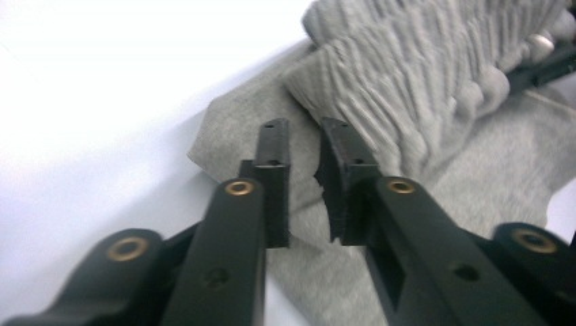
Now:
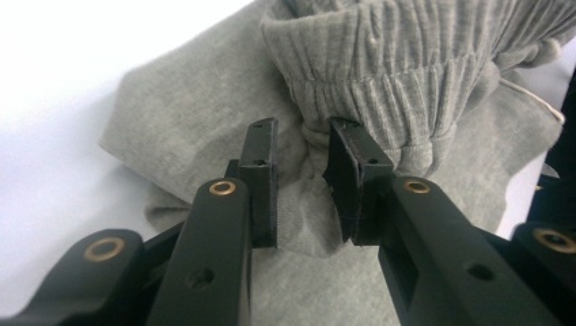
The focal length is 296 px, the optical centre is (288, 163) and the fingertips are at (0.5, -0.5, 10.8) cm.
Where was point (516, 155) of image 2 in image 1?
[558, 172]
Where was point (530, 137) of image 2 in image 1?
[572, 154]
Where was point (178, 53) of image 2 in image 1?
[249, 84]
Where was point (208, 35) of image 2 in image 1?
[273, 70]
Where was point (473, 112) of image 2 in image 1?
[507, 129]
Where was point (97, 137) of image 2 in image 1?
[186, 150]
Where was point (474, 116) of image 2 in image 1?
[510, 133]
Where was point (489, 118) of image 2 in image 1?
[527, 136]
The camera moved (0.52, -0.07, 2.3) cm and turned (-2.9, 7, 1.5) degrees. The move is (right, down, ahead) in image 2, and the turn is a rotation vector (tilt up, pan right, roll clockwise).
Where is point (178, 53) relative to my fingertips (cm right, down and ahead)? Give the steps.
In image 1: (249, 84)
Lens distortion: small
Corrected for the turn = (249, 84) rotated by (2.9, -7, -1.5) degrees = (208, 67)
Disparity in x = 208 - 178 = 30 px
Pixels from centre = 208 - 288 = -80 px
Depth = (focal length × move right - pixels from centre × move ahead) / disparity = (296 × 0.52 - (-80) × 2.3) / 30 = (153.92 - (-184)) / 30 = 337.92 / 30 = 11.3 cm
Right of the camera = (x - centre x) × depth / focal length = (178 - 288) × 11.3 / 296 = -4.2 cm
Down from the camera = (y - centre y) × depth / focal length = (53 - 163) × 11.3 / 296 = -4.2 cm
Offset = (right, down, depth) - fingertips = (-4.2, -4.2, 11.3) - (0.5, -0.5, 10.8) = (-4.7, -3.7, 0.5) cm
If I closed now, would that point be between the fingertips? no
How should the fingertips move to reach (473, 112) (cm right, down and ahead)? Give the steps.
In image 1: (507, 129)
Lens distortion: small, but the parallax is too slight for a reliable depth
Depth by eye ≈ 19.1 cm
Right of the camera ≈ 12.1 cm
Down from the camera ≈ -3.4 cm
Offset = (right, down, depth) - fingertips = (12.1, -3.4, 19.1) - (0.5, -0.5, 10.8) = (11.6, -2.9, 8.3) cm
If I closed now, would that point be between the fingertips? no
